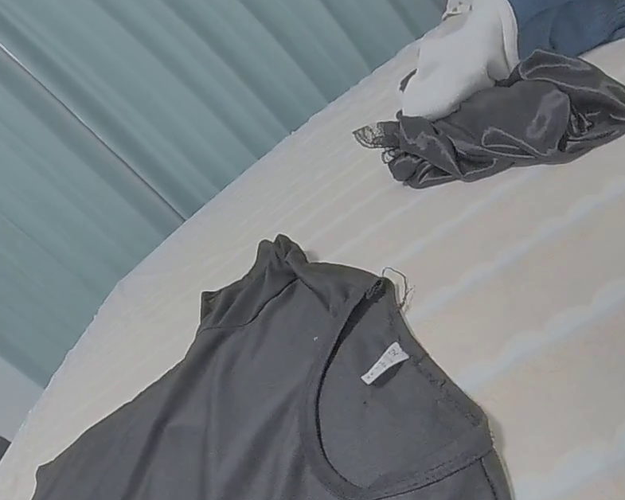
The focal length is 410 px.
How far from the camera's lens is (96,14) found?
1448 mm

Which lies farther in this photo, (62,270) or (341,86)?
(62,270)

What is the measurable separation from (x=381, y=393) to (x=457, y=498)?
3.50 inches

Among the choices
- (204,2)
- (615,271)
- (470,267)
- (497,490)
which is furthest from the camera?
(204,2)

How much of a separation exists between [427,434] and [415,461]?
0.016 meters

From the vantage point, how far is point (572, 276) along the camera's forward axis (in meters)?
0.220

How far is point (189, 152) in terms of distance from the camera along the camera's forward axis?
1715mm

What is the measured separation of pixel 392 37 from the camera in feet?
5.139

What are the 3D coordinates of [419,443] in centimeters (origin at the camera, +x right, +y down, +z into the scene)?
(5.6, 9.2, 18.7)

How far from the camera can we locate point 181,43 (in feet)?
5.021

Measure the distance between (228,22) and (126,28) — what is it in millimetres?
389

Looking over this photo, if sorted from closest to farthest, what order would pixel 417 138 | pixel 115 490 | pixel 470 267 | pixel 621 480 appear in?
pixel 621 480 → pixel 470 267 → pixel 115 490 → pixel 417 138

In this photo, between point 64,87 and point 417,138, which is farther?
point 64,87

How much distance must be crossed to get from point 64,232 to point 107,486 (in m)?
1.833

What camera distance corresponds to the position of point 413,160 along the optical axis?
432 millimetres

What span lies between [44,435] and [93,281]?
142.4cm

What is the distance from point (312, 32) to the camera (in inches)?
60.85

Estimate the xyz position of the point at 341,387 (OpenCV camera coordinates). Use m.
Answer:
(0.020, 0.089, 0.263)

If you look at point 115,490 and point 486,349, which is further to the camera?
point 115,490

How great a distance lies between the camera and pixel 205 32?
152.0 cm

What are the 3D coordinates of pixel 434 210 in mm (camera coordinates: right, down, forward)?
(108, -37, 376)

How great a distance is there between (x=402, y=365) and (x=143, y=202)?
1769mm

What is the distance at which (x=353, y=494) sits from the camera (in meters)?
0.183
